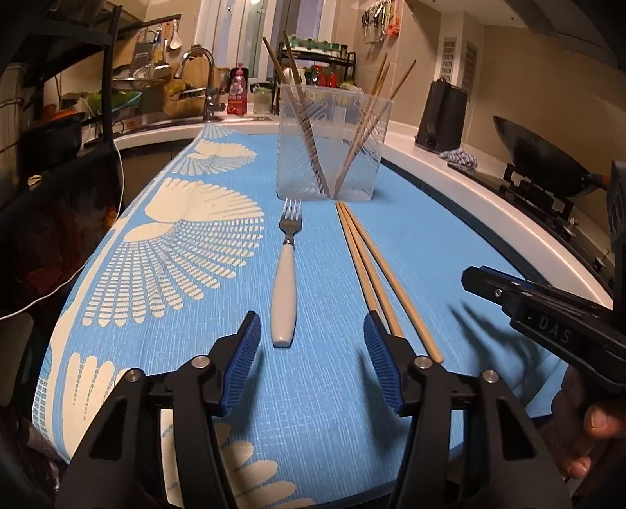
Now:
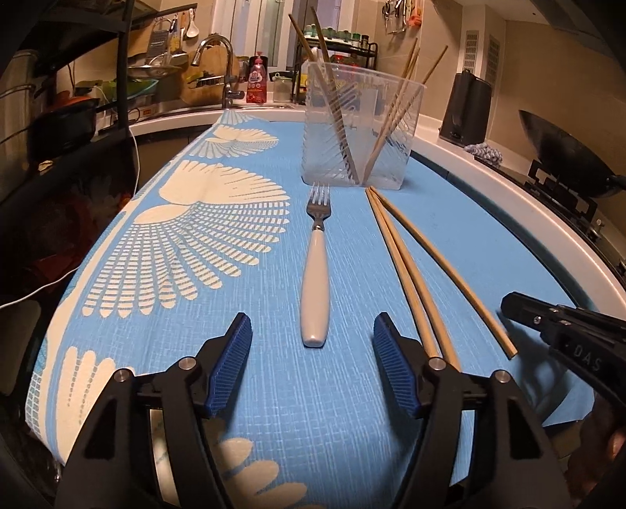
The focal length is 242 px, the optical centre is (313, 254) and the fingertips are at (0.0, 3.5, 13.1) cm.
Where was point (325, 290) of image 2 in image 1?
[293, 298]
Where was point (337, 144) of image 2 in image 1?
[308, 161]
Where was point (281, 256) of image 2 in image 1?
[255, 269]
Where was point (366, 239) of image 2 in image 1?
[333, 252]
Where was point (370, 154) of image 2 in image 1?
[341, 169]
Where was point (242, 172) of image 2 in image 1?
[221, 189]
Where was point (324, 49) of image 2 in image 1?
[296, 69]
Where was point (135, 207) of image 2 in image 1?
[123, 225]
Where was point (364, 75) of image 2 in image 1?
[334, 94]
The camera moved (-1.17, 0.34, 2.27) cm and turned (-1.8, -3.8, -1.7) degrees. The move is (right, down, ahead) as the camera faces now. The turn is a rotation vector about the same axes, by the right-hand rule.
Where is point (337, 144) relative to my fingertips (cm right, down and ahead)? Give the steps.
Match in image 1: (308, 161)
Lens distortion: too large to triangulate
Depth ≈ 27.4 cm
Right of the camera ≈ 2.9 cm
Down from the camera ≈ -13.5 cm
From the fingertips = (right, down, depth) - fingertips = (2.9, -13.5, 27.4) - (0.0, 3.5, 13.1) = (2.9, -17.0, 14.3) cm
Between the fingers? no
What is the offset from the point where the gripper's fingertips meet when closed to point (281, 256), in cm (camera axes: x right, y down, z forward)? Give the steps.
Match in image 1: (255, 269)
Lens distortion: small
Without the rotation = (255, 269) rotated by (1.8, 3.8, 1.7) degrees = (271, 260)
Disparity in x = 271 - 281 = -10 px
Pixels from centre = 271 - 313 = -42 px
Depth = (focal length × move right - pixels from centre × move ahead) / disparity = (242 × (-1.17) - (-42) × 2.27) / (-10) = (-283.14 - (-95.34)) / (-10) = -187.8 / (-10) = 18.8 cm
Right of the camera = (x - centre x) × depth / focal length = (281 - 313) × 18.8 / 242 = -2.5 cm
Down from the camera = (y - centre y) × depth / focal length = (256 - 254) × 18.8 / 242 = 0.2 cm
From the fingertips = (right, down, depth) - fingertips = (-2.5, 0.2, 18.8) - (0.0, 3.5, 13.1) = (-2.5, -3.3, 5.7) cm
Between the fingers? no
